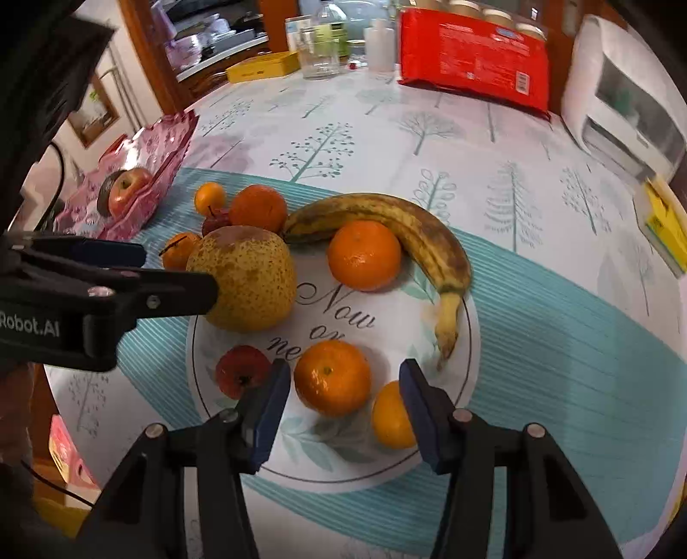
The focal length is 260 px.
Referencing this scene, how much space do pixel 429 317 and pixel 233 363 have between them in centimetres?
12.2

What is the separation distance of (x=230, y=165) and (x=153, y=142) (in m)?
0.160

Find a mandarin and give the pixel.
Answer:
(332, 376)

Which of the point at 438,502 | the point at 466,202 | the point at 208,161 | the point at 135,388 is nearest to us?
the point at 438,502

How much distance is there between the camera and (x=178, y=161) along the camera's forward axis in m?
0.185

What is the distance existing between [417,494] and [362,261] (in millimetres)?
142

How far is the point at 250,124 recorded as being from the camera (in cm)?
31.0

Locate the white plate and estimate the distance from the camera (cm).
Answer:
[343,468], 12.7 cm

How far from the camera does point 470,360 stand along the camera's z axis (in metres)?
0.149

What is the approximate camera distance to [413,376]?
0.095 m

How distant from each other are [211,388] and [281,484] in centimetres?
7.8

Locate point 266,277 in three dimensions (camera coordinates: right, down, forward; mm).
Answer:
(-40, -10, 131)

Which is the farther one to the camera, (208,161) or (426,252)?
(208,161)

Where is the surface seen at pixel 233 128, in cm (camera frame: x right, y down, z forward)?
(-16.8, -25.3, 31.2)

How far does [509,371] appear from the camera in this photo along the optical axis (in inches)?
5.59

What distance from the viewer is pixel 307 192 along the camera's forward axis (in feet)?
0.734

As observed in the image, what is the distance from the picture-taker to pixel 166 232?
223mm

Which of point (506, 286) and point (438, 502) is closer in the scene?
point (438, 502)

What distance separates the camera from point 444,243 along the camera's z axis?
0.510 ft
